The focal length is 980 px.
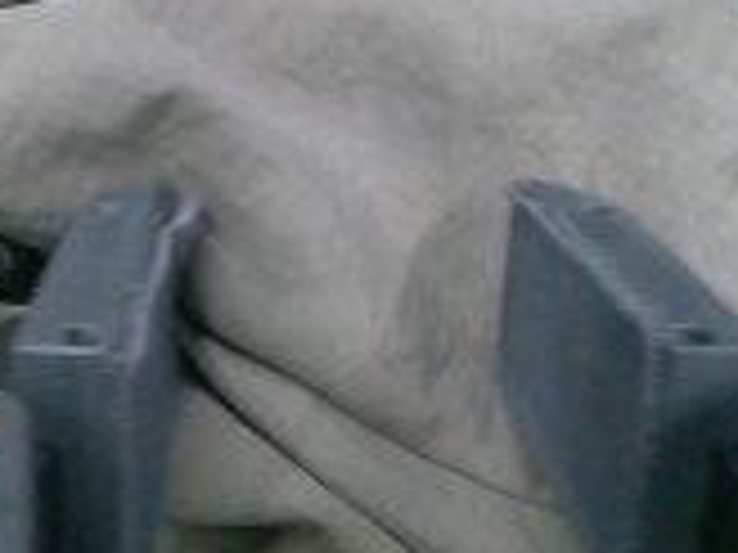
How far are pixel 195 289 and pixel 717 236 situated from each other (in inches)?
2.13

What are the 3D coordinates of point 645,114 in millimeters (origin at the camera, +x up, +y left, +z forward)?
(18, -30, 110)

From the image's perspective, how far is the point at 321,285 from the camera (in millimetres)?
96

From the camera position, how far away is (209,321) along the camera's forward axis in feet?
0.32

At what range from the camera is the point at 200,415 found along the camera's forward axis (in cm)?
9.6

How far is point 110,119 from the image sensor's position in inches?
3.71

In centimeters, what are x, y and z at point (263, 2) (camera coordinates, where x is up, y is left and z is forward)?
(3.0, 1.2, 10.6)

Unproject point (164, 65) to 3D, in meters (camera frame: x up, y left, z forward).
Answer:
(0.021, 0.021, 0.096)

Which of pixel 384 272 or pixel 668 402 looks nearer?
pixel 668 402

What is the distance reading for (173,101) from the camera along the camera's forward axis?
96mm

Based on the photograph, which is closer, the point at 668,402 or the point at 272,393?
the point at 668,402

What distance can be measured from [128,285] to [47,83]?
0.089ft

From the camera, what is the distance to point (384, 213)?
0.10 metres

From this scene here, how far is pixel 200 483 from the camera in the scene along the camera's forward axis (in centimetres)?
9.4

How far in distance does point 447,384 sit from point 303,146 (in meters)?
0.03

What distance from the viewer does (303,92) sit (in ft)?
0.34

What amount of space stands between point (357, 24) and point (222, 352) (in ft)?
0.13

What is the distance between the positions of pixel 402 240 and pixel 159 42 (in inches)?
1.26

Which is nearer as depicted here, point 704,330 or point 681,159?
point 704,330

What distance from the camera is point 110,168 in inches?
3.75

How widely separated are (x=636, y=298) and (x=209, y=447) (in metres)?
0.04
